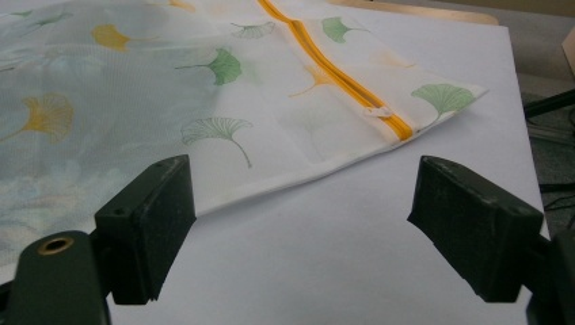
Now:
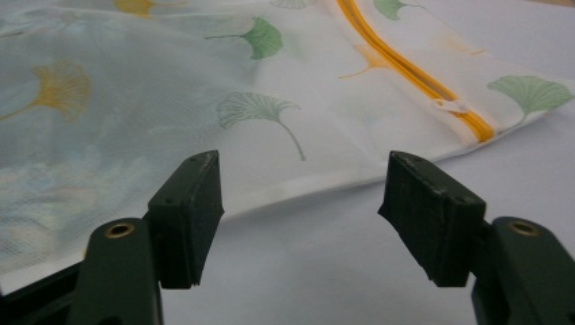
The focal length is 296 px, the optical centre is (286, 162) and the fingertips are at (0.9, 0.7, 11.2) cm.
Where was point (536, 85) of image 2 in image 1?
[448, 91]
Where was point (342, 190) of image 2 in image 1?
[282, 189]
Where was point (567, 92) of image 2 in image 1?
[471, 95]
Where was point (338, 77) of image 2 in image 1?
[288, 96]
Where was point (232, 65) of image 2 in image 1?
[197, 90]
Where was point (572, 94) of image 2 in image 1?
[475, 96]
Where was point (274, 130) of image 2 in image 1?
[228, 145]
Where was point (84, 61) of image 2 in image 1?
[68, 91]
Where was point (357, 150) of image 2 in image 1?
[298, 156]
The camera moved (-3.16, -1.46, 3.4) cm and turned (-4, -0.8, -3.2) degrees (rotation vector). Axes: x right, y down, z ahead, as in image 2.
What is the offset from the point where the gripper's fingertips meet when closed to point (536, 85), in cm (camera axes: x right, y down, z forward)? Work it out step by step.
Match in image 1: (448, 91)
Lens distortion: small
With the camera's turn undone = (448, 91) rotated by (4, 0.8, 3.2) degrees = (461, 78)
Disparity in x = 461 - 536 = -75 px
Pixels from centre = 461 - 286 = 175 px
Depth = (focal length · move right - pixels from centre · move ahead) / disparity = (296 · (-3.16) - 175 · 3.4) / (-75) = (-935.36 - 595) / (-75) = -1530.36 / (-75) = 20.4 cm
Right of the camera ≈ 17.4 cm
Down from the camera ≈ -5.3 cm
From the fingertips = (right, down, depth) - fingertips = (17.4, -5.3, 20.4) - (0.9, 0.7, 11.2) = (16.5, -6.0, 9.2) cm
Would closing now pinch that exact spot? no
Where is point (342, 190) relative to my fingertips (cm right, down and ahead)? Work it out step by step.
Match in image 1: (282, 189)
Lens distortion: small
With the camera's turn undone = (282, 189) rotated by (4, 0.8, 3.2) degrees = (285, 168)
Disparity in x = 285 - 342 = -57 px
Pixels from centre = 285 - 286 = -1 px
Depth = (focal length · move right - pixels from centre · move ahead) / disparity = (296 · (-3.16) - (-1) · 3.4) / (-57) = (-935.36 - (-3.4)) / (-57) = -931.96 / (-57) = 16.4 cm
Right of the camera = (x - centre x) · depth / focal length = (342 - 286) · 16.4 / 296 = 3.1 cm
Down from the camera = (y - centre y) · depth / focal length = (190 - 162) · 16.4 / 296 = 1.6 cm
From the fingertips = (right, down, depth) - fingertips = (3.1, 1.6, 16.4) - (0.9, 0.7, 11.2) = (2.2, 0.9, 5.2) cm
Would closing now pinch that exact spot? no
